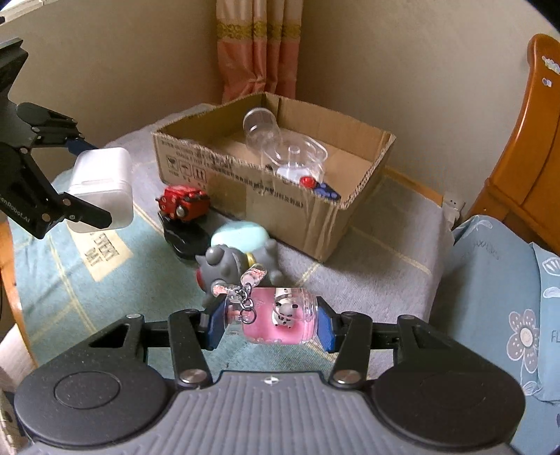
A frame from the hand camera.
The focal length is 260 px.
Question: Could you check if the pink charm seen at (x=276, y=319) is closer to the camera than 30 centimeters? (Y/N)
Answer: Y

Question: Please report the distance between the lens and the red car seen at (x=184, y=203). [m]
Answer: Maybe 0.255 meters.

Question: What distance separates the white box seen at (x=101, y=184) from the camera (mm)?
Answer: Somewhere near 178 millimeters.

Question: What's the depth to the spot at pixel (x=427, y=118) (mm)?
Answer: Approximately 680 millimeters.

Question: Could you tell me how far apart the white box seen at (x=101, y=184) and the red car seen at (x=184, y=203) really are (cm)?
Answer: The distance is about 9.2 centimeters.

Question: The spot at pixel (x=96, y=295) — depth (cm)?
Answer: Around 21.5 centimeters.

